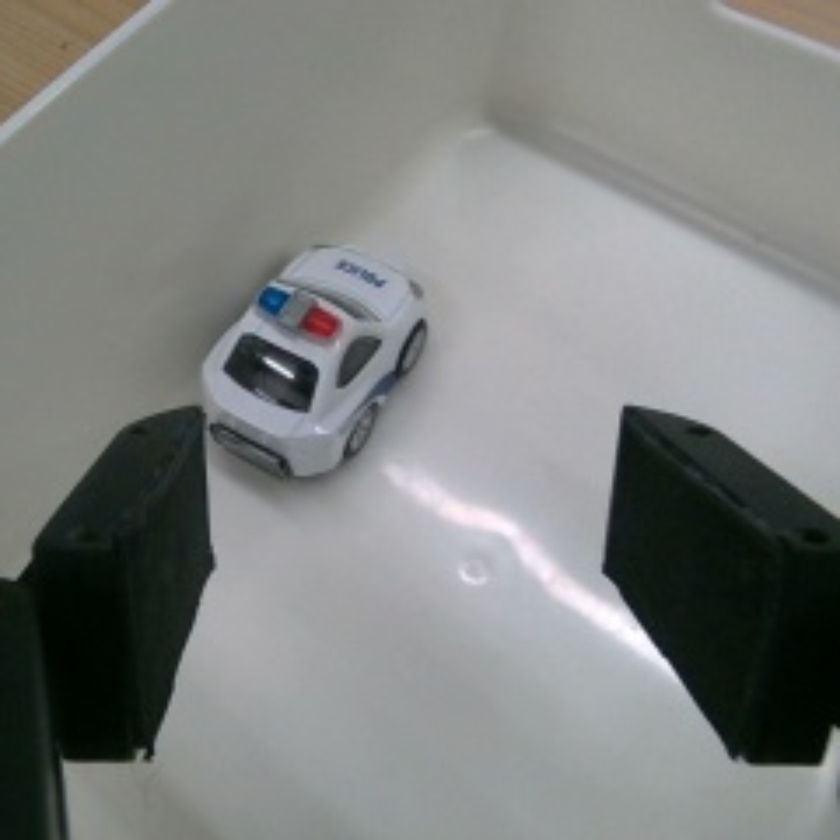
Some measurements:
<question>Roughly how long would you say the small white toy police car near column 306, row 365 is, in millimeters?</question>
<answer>Around 63 mm long.</answer>
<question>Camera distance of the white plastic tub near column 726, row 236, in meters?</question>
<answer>That's 0.213 m.</answer>
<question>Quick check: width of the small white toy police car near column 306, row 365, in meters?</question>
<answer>roughly 0.041 m</answer>
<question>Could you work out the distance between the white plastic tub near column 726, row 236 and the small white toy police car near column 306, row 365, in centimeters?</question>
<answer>approx 12.8 cm</answer>
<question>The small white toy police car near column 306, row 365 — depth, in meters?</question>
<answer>Maybe 0.176 m.</answer>
